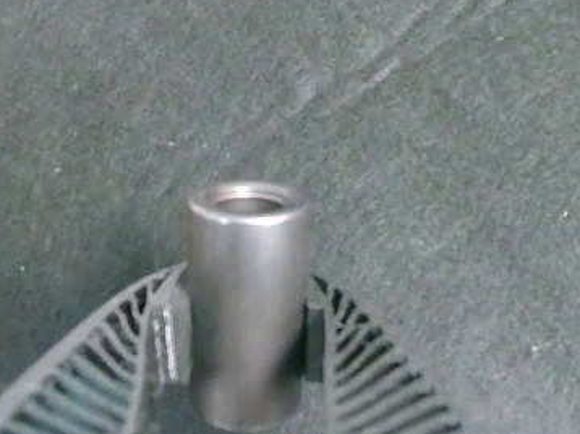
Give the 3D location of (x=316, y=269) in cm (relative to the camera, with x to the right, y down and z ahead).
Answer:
(0.6, 1.2, 17.1)

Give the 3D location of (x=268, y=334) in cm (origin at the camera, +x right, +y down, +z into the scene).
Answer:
(-0.4, 1.9, 12.1)

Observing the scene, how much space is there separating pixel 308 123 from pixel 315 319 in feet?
0.22

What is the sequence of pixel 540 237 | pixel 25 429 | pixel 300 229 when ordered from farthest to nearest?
1. pixel 540 237
2. pixel 300 229
3. pixel 25 429

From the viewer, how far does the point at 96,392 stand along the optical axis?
0.322ft

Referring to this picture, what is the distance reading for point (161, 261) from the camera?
0.587 ft

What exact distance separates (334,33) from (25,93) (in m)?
0.09

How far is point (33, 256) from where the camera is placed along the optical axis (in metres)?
0.19

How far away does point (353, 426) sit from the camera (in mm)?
96

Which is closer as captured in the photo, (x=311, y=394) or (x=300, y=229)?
(x=300, y=229)

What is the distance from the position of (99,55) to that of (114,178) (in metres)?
0.04

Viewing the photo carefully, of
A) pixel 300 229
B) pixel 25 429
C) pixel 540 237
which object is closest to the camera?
pixel 25 429

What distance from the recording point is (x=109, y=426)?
93 mm

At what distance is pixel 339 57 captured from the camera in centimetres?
18.1

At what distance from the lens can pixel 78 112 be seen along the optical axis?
0.19 meters

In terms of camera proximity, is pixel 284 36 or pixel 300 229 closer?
pixel 300 229

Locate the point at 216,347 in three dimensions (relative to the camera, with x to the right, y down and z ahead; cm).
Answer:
(-1.2, 2.1, 12.2)

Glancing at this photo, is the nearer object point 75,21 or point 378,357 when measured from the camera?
point 378,357

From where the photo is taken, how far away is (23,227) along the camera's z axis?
0.19 m

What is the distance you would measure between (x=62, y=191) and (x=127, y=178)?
0.02 metres

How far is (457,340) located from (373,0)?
8.5 centimetres

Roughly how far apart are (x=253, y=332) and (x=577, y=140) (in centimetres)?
9.0

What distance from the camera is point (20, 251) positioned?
0.616 feet
